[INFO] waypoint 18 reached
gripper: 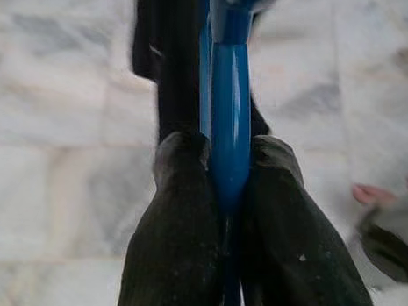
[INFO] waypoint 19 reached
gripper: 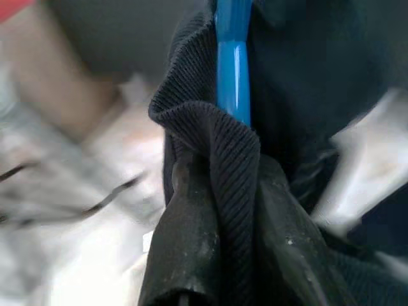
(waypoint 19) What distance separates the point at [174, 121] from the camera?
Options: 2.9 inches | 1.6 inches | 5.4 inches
2.9 inches
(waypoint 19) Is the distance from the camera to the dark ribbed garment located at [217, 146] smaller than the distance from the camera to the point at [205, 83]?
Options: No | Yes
Yes
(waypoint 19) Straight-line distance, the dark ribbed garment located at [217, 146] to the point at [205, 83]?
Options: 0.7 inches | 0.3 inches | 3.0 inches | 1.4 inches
1.4 inches
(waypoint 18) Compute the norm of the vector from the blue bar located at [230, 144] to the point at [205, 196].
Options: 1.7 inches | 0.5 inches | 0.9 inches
0.5 inches
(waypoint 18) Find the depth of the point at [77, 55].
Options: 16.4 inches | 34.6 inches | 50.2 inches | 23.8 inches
34.6 inches
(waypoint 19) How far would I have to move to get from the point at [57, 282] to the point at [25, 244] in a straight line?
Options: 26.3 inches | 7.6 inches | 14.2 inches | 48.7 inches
7.6 inches
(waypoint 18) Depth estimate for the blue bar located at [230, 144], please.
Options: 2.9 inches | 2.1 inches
2.9 inches
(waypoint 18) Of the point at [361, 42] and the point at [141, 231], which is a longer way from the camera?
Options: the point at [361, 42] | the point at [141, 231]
the point at [361, 42]
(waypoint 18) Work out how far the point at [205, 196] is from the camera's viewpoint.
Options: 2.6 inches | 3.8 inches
2.6 inches
